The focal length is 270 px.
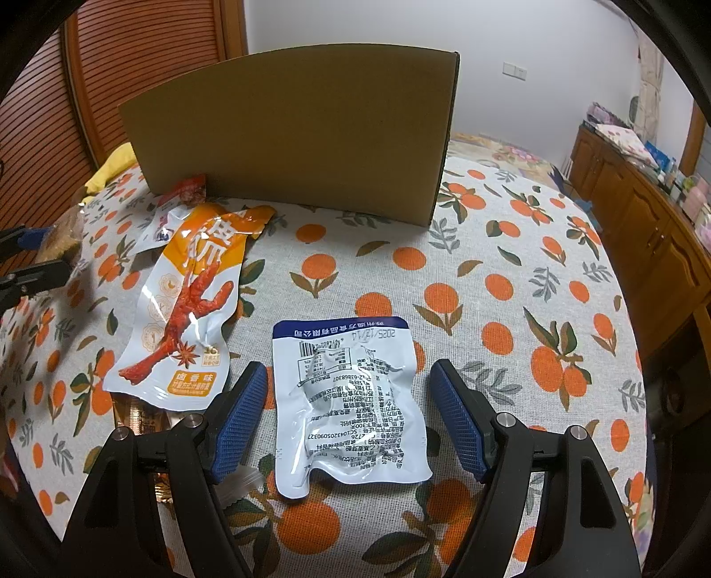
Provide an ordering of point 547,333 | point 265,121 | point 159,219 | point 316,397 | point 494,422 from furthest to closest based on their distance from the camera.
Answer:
1. point 159,219
2. point 265,121
3. point 547,333
4. point 316,397
5. point 494,422

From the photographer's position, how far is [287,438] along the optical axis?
9.5 centimetres

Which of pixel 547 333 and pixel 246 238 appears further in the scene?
pixel 246 238

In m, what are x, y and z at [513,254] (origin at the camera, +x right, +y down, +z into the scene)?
(0.119, -0.029, 0.171)

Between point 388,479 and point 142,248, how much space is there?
218mm

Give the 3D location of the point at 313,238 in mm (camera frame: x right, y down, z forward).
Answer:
(-23, -38, 181)

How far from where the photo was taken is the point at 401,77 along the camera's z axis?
0.108 meters

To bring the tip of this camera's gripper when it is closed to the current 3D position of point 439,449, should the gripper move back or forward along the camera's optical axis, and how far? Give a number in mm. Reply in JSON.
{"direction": "back", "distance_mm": 31}

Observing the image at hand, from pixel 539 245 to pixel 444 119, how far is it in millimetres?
128

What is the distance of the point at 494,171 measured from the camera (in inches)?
10.01

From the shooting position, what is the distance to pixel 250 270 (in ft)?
0.535

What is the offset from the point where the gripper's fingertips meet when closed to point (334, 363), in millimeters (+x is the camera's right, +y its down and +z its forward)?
(-7, -8, -17)

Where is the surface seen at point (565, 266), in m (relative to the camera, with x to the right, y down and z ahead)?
(0.169, -0.022, 0.163)

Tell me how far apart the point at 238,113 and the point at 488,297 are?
0.665ft

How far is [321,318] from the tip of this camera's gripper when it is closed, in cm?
3.0

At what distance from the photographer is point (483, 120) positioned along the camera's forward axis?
147.4 cm

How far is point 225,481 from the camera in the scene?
0.088m

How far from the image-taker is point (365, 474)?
0.265 ft

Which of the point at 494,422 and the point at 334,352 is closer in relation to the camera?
the point at 494,422

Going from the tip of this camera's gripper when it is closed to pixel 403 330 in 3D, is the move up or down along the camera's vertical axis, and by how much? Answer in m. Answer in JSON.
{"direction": "up", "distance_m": 0.019}

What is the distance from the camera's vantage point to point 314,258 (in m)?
0.169

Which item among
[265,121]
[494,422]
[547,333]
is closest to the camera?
[494,422]

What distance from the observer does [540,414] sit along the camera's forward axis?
0.333ft

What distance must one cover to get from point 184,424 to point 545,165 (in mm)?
1441

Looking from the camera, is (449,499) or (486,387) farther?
(486,387)

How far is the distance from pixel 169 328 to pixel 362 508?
0.404 feet

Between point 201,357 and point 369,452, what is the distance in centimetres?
8.7
